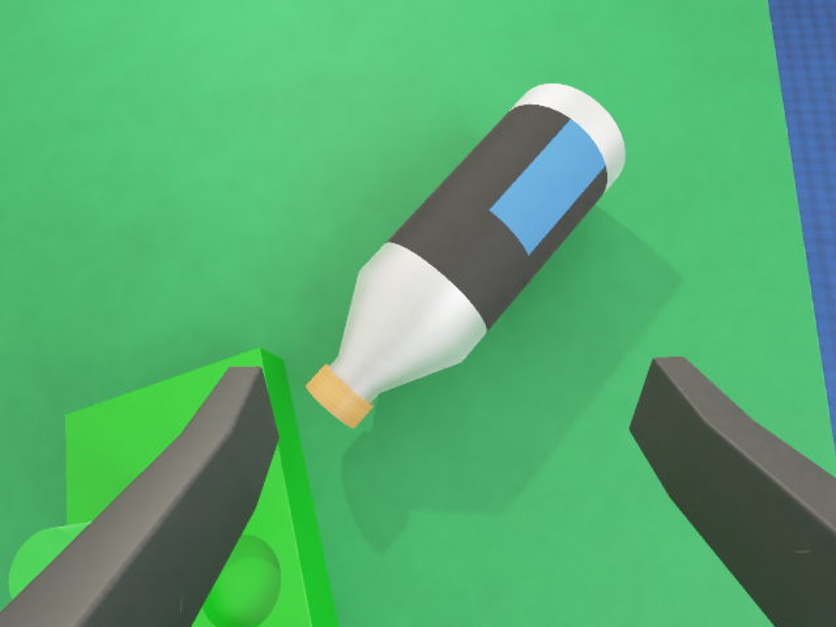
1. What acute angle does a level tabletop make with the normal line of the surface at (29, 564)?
90°
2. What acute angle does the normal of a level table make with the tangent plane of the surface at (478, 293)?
43°
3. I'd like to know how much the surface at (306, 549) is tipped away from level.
90°
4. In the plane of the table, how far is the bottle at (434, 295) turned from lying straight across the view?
49°
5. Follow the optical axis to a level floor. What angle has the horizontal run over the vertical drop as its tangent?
20°
